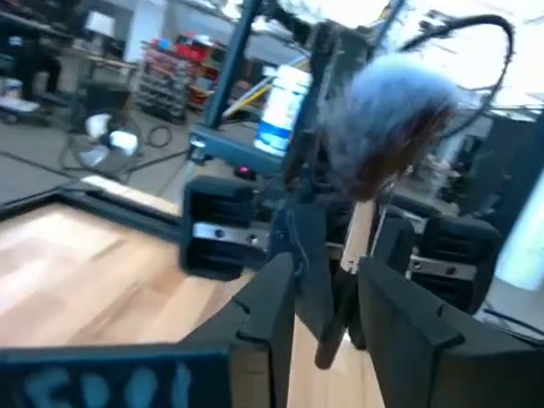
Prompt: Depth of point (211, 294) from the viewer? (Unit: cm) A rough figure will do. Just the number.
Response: 53

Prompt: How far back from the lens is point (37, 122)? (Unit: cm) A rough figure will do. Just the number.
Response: 384

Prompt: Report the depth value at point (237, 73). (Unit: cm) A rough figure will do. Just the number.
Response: 99

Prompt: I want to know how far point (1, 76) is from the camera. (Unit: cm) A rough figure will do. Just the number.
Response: 364

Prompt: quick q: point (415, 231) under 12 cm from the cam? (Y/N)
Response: N

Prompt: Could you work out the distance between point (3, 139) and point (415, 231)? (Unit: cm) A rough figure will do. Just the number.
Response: 374

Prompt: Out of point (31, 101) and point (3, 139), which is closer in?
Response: point (3, 139)

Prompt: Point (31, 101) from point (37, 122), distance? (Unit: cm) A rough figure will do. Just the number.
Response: 23

